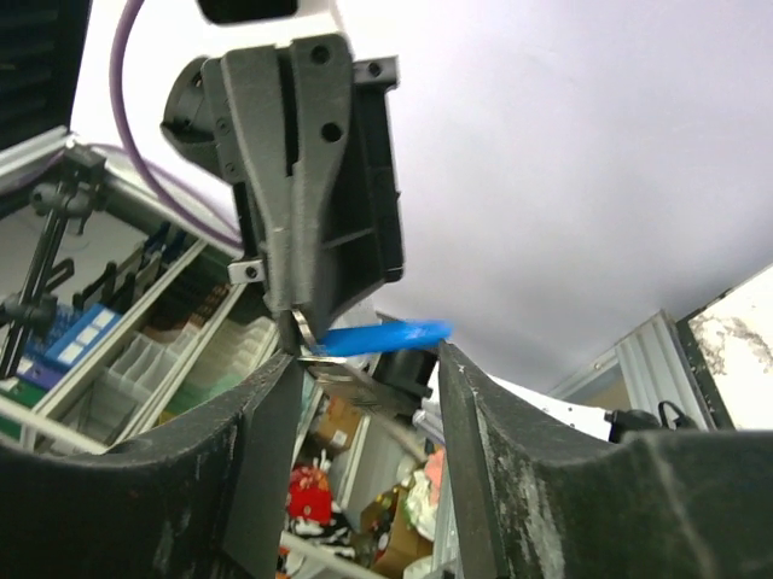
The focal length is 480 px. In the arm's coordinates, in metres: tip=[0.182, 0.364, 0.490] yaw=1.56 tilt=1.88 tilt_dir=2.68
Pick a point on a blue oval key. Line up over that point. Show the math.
Blue oval key: pixel (393, 337)
Where the gripper would land: (370, 354)
Gap right in the image: about 0.010 m
Gap up in the image: about -0.002 m
Image right, in the arm's axes = (cos(yaw), sin(yaw)) = (cos(1.56), sin(1.56)) = (0.011, 1.000)
Image up, in the arm's axes = (-sin(yaw), cos(yaw)) = (-1.000, 0.011)
Move = gap right * image right + gap up * image up = 0.010 * (0.011, 1.000) + (-0.002) * (-1.000, 0.011) = (0.002, 0.010) m
New position = tip + move = (0.182, 0.364) + (0.002, 0.010) = (0.184, 0.374) m
Length of the move = sqrt(0.002^2 + 0.010^2) = 0.010 m
Lined up before moving (within 0.02 m)? 0.010 < 0.02, so yes
